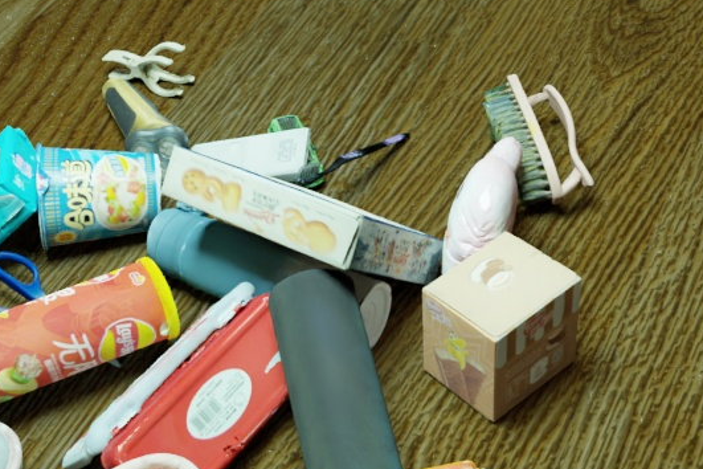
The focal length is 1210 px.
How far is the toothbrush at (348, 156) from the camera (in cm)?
112.1
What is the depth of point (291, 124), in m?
1.146
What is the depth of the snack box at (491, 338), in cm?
93.3
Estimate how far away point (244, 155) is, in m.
1.129
